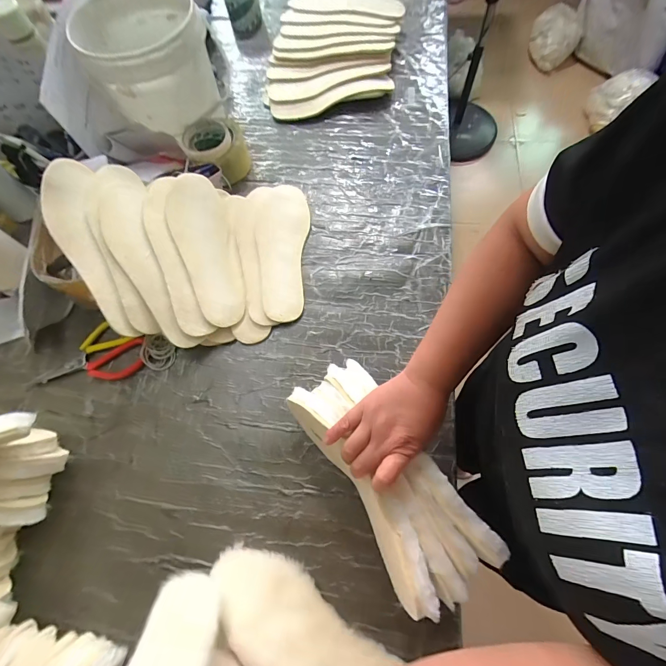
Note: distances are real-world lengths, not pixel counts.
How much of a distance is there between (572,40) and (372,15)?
5.303ft

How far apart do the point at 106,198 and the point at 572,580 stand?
657mm

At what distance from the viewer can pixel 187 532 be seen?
0.457 meters

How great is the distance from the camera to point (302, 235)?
618mm

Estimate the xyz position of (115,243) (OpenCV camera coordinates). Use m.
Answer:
(-0.311, -0.129, 0.501)

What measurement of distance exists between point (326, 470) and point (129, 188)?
510mm

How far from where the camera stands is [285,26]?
2.380 feet

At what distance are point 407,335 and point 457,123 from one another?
1602mm

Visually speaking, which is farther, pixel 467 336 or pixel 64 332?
pixel 64 332

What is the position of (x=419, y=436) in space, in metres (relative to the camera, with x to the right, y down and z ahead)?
(0.091, 0.109, 0.367)

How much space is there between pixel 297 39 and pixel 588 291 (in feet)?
2.596

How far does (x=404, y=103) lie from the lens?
0.707m

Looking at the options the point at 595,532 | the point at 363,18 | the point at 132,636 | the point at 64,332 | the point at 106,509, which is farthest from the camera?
the point at 363,18

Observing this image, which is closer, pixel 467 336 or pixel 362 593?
pixel 467 336

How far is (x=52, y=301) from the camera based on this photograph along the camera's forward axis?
0.565 m

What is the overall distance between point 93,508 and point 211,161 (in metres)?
0.564

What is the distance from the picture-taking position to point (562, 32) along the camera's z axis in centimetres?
165.6

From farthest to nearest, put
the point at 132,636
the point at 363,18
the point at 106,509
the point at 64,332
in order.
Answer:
the point at 363,18 > the point at 64,332 > the point at 106,509 > the point at 132,636

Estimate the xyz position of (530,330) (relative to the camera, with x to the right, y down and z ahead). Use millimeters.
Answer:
(155, -2, 274)

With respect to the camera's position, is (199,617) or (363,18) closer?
(199,617)

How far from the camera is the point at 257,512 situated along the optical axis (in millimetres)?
460

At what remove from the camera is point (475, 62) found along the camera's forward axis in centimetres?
146.1

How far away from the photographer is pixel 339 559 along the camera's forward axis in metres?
0.433
